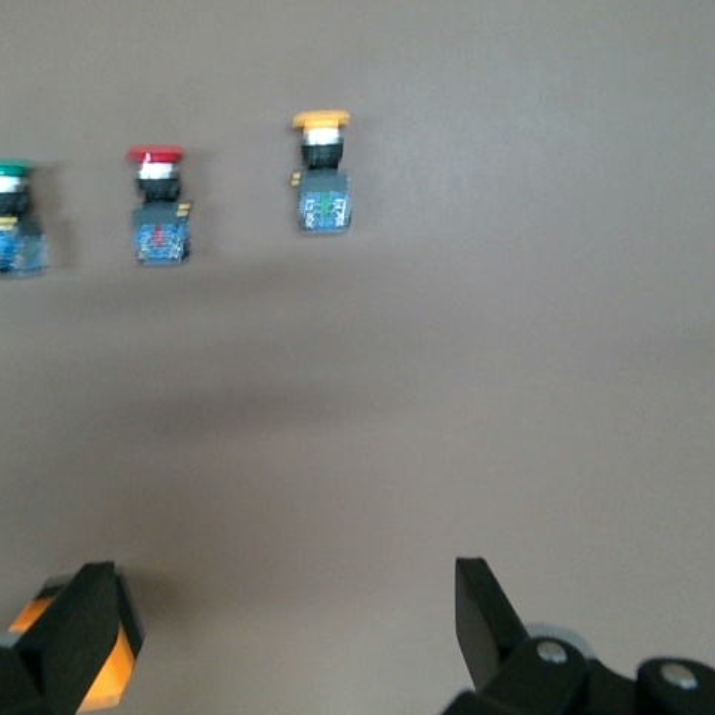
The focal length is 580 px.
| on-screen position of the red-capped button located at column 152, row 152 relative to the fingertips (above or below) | above |
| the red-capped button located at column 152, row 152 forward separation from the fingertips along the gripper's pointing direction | 25.2 cm |
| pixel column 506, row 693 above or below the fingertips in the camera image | below |
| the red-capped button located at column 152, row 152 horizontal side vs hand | left |
